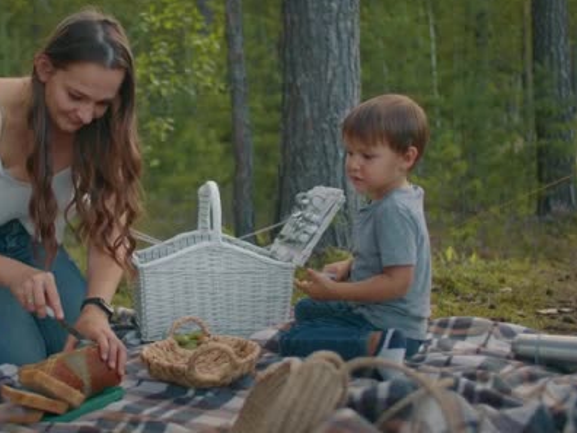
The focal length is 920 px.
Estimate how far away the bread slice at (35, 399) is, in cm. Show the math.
Endpoints: (0, 390), (69, 408)
Real size ≈ 23.2 cm
Size in pixels = √((69 − 0)² + (408 − 390)²) = 71 px
Depth = focal length × real size / size in pixels = 920 × 23.2 / 71 = 300.6 cm
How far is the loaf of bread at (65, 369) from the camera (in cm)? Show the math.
Endpoints: (22, 385), (100, 355)
Real size ≈ 28.3 cm
Size in pixels = √((100 − 22)² + (385 − 355)²) = 84 px
Depth = focal length × real size / size in pixels = 920 × 28.3 / 84 = 310.0 cm
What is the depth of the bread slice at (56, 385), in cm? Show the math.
Endpoints: (20, 370), (80, 404)
Real size ≈ 22.7 cm
Size in pixels = √((80 − 20)² + (404 − 370)²) = 69 px
Depth = focal length × real size / size in pixels = 920 × 22.7 / 69 = 302.7 cm
